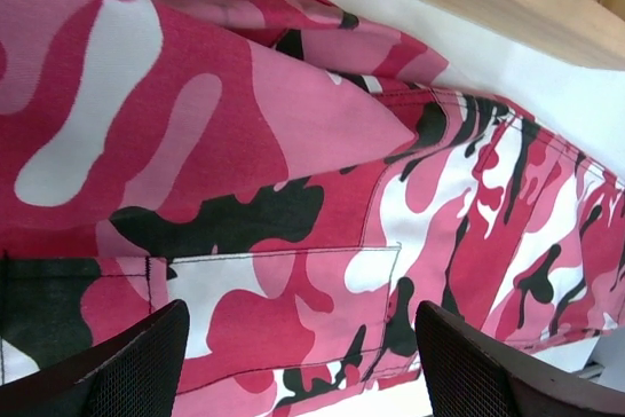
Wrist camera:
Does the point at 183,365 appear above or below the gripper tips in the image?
Below.
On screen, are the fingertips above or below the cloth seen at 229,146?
Below.
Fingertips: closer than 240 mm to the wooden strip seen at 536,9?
Yes.
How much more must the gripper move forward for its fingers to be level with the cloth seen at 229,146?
55 mm.
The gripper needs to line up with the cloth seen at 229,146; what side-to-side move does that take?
26 mm to the left.
